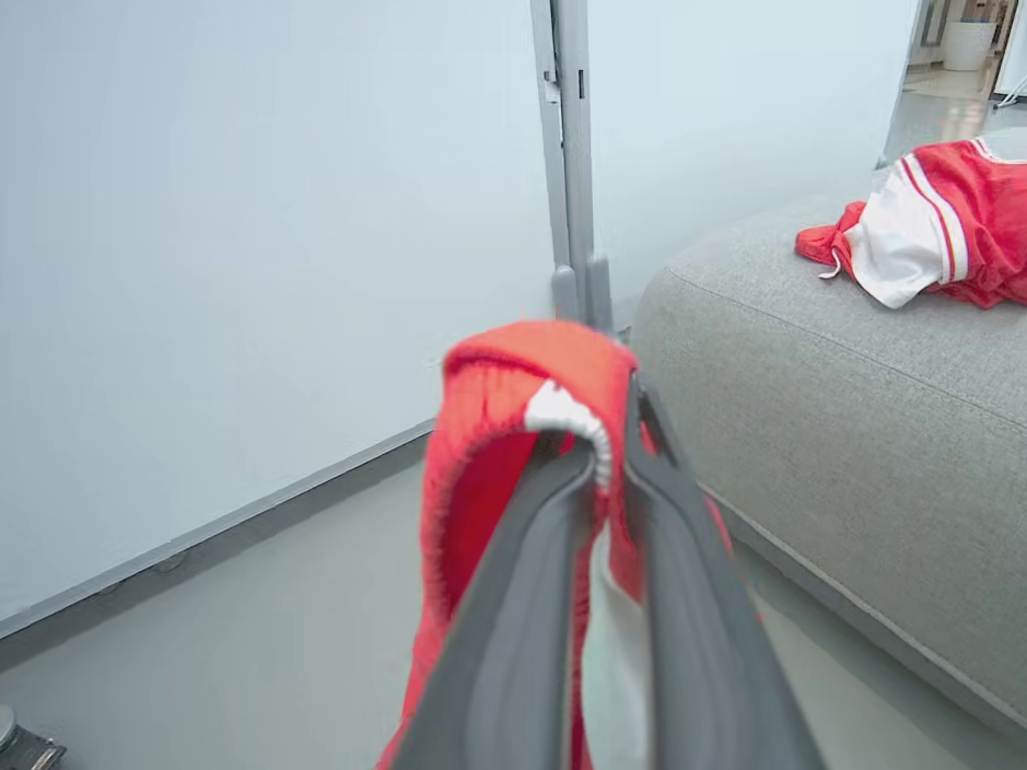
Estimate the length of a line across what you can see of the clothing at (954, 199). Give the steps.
Physical size: about 13.1 cm
Edge pixels: (954, 142), (954, 298)
Apparent size = 298 - 142 = 156 px
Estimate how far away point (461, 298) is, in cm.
72.2
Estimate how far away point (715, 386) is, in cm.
51.6
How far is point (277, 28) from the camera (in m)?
0.478
